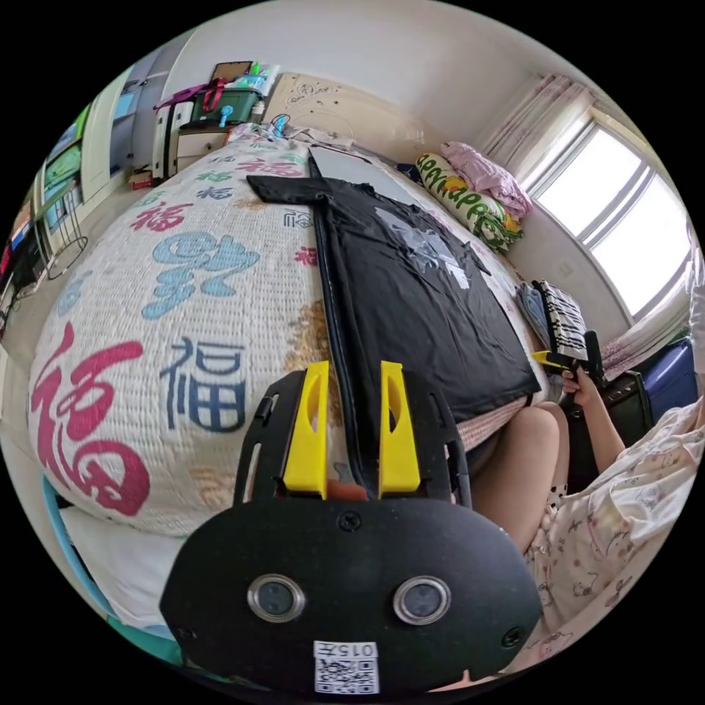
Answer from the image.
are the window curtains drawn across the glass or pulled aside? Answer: pulled aside
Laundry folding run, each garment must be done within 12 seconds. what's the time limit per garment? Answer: 12 seconds
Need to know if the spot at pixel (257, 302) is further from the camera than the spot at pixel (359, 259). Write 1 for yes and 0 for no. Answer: 0
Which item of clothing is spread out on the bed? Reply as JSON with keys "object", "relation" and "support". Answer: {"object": "black shirt", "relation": "on", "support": "bed"}
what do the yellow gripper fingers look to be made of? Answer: plastic
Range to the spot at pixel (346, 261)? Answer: 377 mm from the camera.
